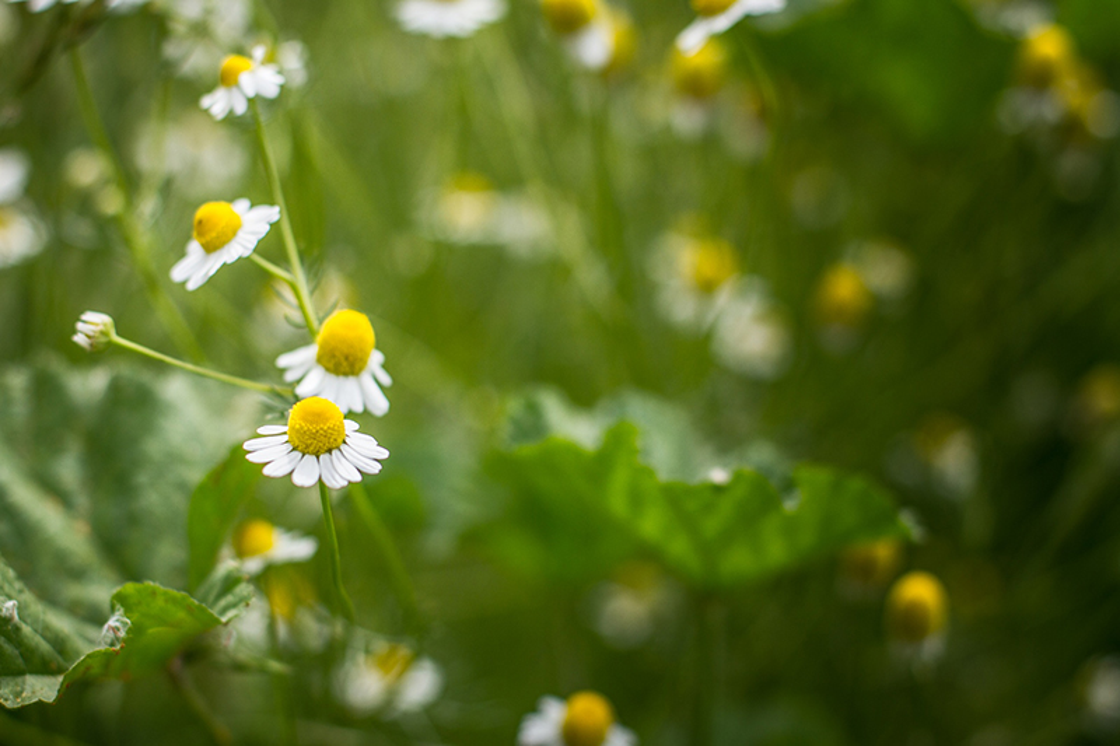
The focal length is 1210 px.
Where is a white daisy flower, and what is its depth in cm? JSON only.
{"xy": [317, 447], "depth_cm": 16.1}
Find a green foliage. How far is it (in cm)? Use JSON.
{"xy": [669, 514], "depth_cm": 21.0}
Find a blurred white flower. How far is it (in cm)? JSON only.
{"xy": [342, 366], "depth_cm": 17.5}
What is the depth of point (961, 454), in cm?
28.8
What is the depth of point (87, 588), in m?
0.198
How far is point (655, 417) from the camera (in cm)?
23.7
